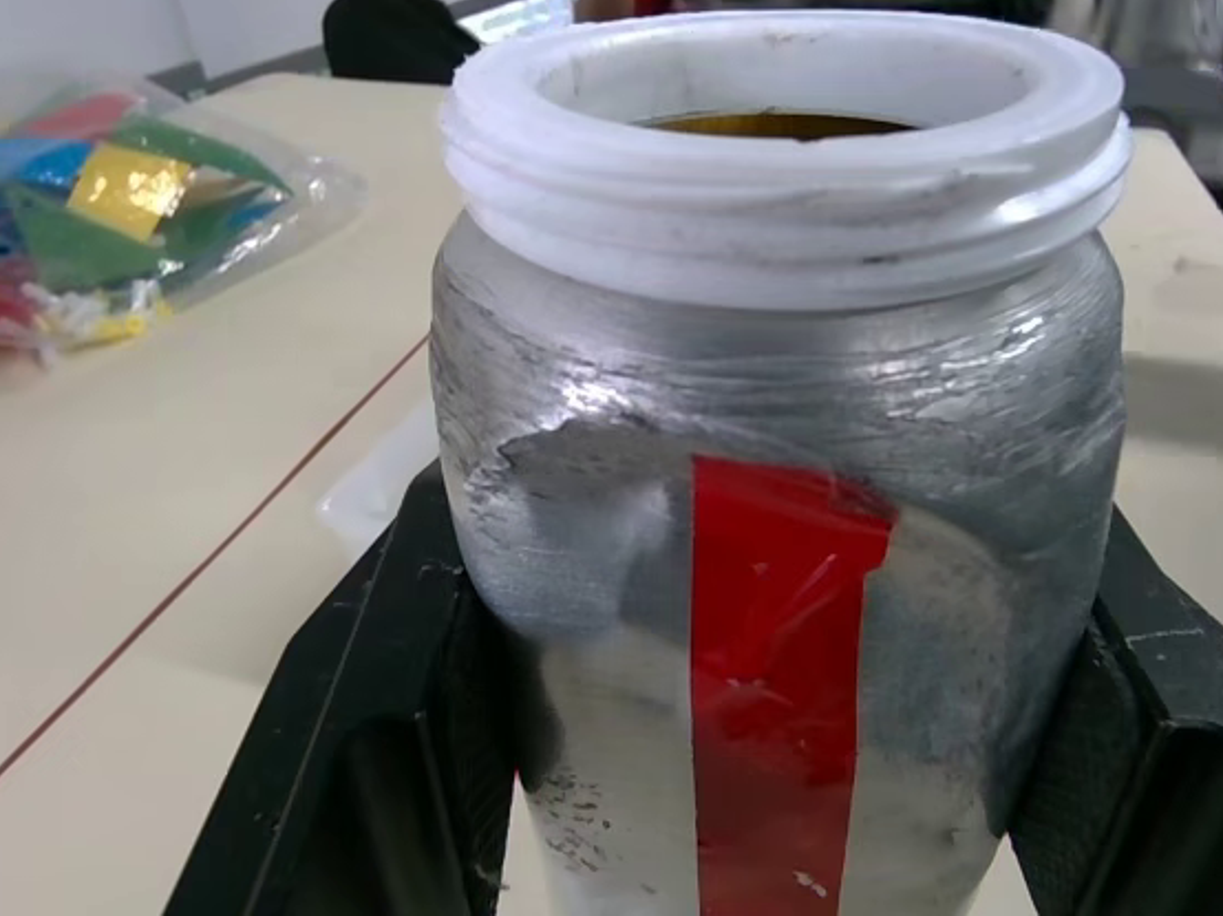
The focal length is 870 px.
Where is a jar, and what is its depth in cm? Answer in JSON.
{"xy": [780, 396], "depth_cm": 5.3}
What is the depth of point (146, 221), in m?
0.40
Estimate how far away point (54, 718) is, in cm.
22.8
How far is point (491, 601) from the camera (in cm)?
6.5
